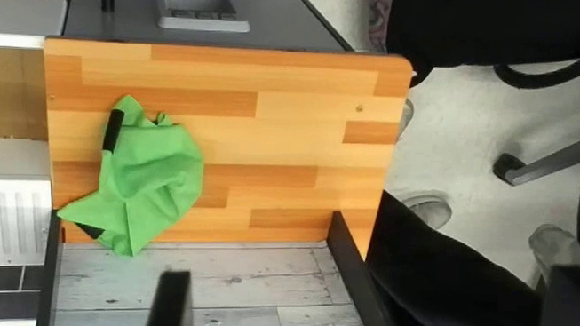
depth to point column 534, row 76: 126.0 cm
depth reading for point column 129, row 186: 65.9 cm
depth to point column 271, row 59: 69.4 cm
